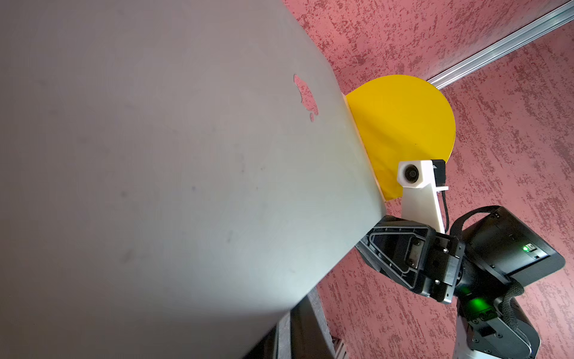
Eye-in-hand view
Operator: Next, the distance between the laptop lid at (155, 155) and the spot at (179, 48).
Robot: The distance is about 1.6in.
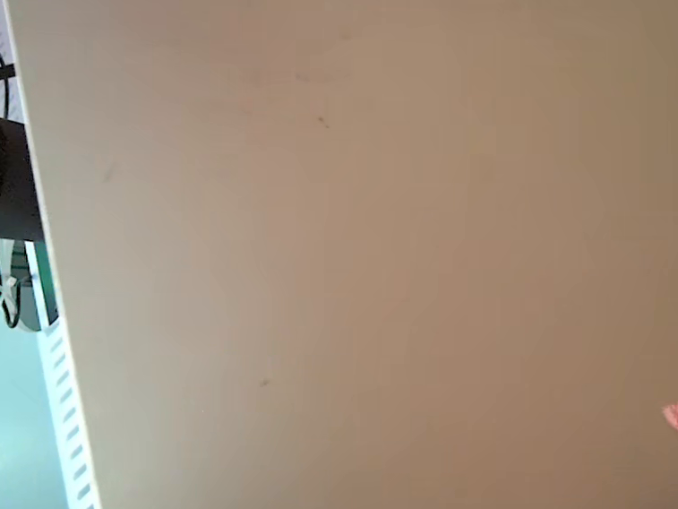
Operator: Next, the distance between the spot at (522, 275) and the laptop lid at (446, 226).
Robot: The distance is about 0.6in.
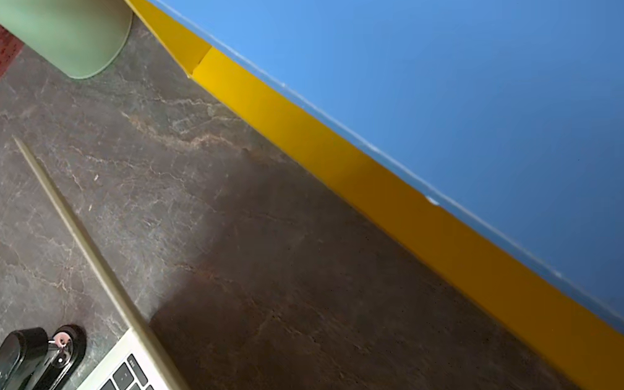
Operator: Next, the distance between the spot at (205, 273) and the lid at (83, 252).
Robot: The distance is about 5.2in.
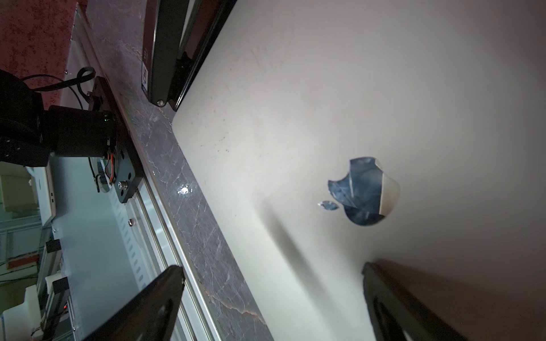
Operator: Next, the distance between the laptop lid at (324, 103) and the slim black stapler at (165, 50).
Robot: The distance is about 5.3in.
